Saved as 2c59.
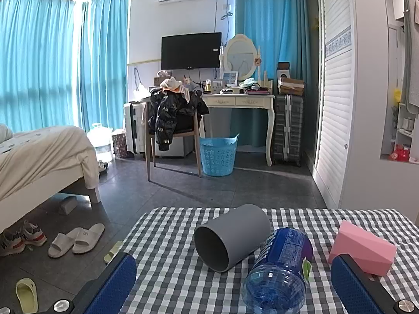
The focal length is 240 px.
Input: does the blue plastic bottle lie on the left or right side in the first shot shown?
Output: right
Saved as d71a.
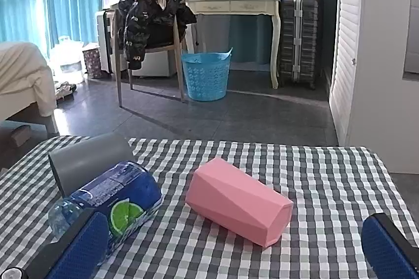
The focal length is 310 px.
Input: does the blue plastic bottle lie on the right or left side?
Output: left
